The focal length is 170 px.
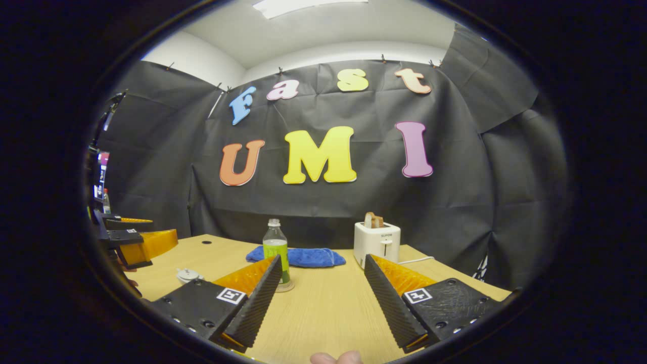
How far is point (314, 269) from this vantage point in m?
0.480

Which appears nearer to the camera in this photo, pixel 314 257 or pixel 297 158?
pixel 314 257

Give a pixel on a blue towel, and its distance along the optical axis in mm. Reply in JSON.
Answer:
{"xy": [303, 257], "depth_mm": 561}

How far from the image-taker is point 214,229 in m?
0.827

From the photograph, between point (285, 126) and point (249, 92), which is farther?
point (249, 92)

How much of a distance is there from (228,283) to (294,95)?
1.123m

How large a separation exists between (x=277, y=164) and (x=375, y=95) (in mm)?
714

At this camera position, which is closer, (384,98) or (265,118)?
(384,98)

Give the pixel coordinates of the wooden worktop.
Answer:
[323,313]

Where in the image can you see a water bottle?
(276, 247)

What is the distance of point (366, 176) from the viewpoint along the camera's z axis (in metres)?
0.683

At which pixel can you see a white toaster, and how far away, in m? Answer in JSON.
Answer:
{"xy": [376, 245], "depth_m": 0.423}

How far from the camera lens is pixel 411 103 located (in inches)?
27.42

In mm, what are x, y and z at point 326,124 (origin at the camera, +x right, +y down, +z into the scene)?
(7, -363, 788)

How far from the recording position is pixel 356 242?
564 mm

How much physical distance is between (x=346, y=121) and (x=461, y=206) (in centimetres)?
74.2

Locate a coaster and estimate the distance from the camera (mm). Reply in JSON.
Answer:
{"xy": [287, 287], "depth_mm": 339}

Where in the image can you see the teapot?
(188, 276)

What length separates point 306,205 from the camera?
720mm

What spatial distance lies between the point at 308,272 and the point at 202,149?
122.8 centimetres

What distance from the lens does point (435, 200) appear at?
588 mm

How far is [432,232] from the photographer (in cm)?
57.7

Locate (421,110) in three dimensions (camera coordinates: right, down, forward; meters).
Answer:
(0.520, -0.460, 0.669)
